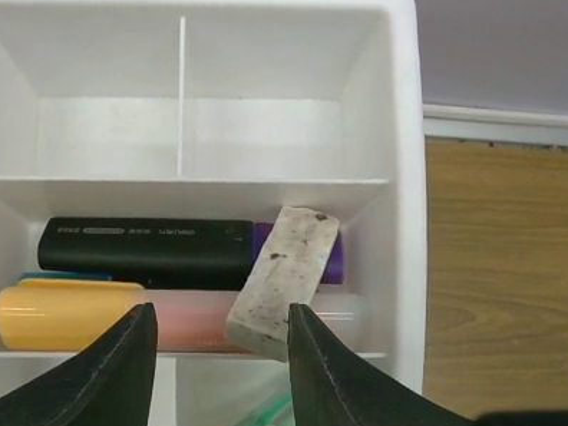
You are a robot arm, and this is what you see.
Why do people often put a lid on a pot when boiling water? A lid traps heat, so the water boils faster.
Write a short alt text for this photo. A gripper reaches toward a scuffed block among stationery in a divided organizer.
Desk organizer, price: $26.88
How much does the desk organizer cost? $26.88
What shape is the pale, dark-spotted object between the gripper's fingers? It is a rectangular block with slightly rounded corners.
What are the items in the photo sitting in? a white plastic tray with compartments
Pixel (554, 83) is how far from the speckled grey block seen at (283, 281)? Reply in plain English. About 357 millimetres apart.
the depth at the speckled grey block seen at (283, 281)? Reply in plain English. Roughly 167 millimetres.
